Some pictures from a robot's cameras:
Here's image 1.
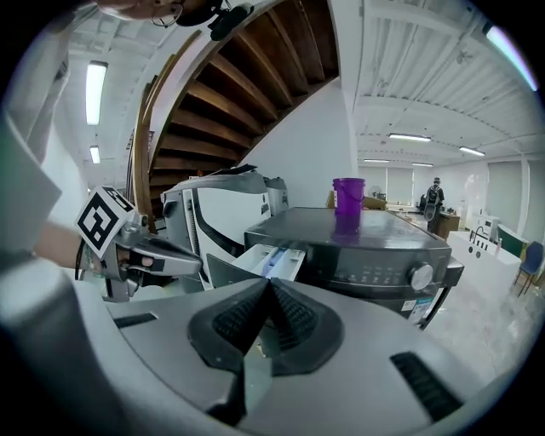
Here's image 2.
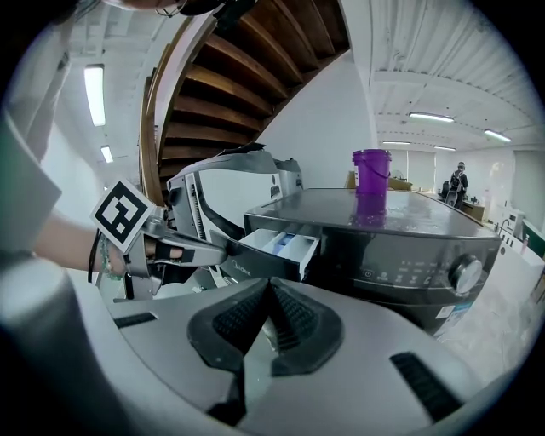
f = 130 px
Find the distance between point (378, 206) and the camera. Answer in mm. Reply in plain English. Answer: That's 279 mm.
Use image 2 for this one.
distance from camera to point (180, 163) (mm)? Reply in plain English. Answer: About 1378 mm from the camera.
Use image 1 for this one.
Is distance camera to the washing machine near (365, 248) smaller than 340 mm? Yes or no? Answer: Yes
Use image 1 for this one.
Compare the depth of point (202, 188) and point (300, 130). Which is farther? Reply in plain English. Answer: The more distant is point (300, 130).
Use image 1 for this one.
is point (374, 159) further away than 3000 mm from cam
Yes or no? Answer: Yes
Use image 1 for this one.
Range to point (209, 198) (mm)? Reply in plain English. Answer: It's roughly 602 mm from the lens.
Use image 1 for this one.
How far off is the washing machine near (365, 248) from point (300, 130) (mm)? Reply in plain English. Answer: The distance is about 1748 mm.
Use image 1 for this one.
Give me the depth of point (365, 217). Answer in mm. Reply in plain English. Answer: Close to 503 mm.
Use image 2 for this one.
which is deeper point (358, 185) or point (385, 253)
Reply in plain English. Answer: Point (358, 185).
